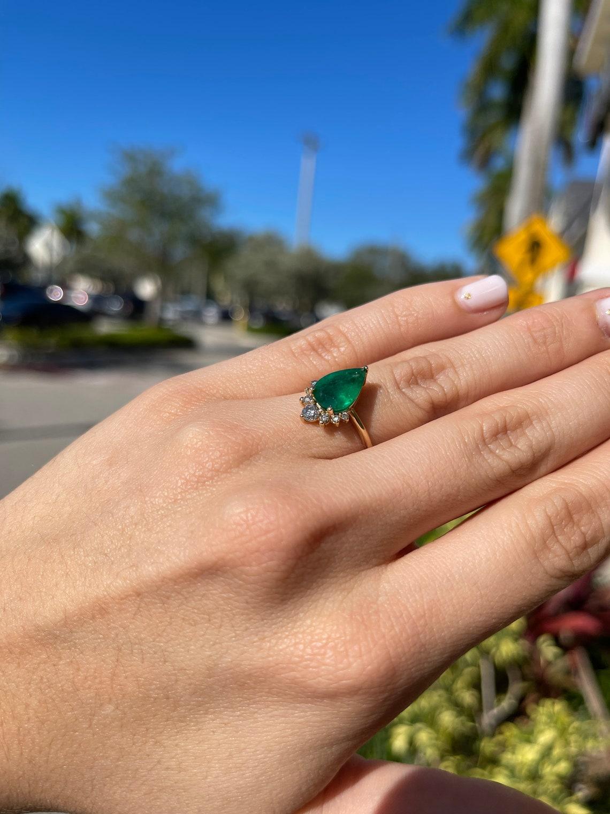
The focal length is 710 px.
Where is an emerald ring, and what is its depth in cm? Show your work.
Position in the image: (336, 400)
Edge pixels: (310, 423), (367, 369)
Span in pixels = √((367 − 310)² + (423 − 369)²) = 79 px
Physical span ≈ 1.5 cm
Depth = focal length × physical span / span in pixels = 710 × 1.5 / 79 = 13.5 cm
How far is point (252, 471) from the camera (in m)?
0.124
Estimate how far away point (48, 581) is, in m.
0.123
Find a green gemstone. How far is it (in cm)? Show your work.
Position in the image: (340, 388)
Edge pixels: (317, 402), (367, 369)
Span in pixels = √((367 − 317)² + (402 − 369)²) = 60 px
Physical span ≈ 1.1 cm
Depth = focal length × physical span / span in pixels = 710 × 1.1 / 60 = 13.0 cm
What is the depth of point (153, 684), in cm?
11.5
